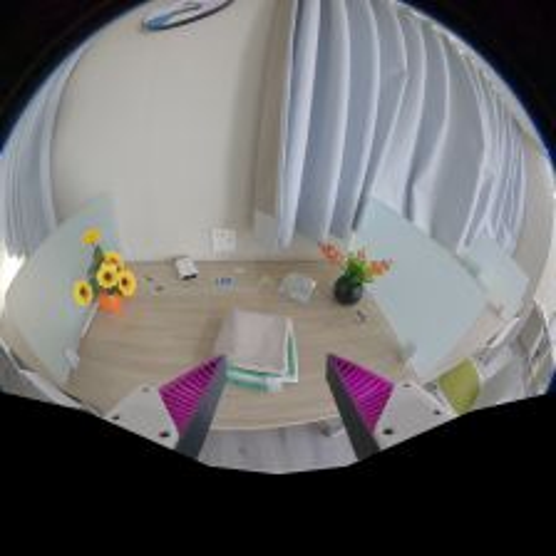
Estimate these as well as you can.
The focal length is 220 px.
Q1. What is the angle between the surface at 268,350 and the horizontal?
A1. Approximately 3 degrees

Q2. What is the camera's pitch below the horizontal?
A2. Approximately 37 degrees

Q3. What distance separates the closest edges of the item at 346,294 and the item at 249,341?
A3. Approximately 20.0 cm

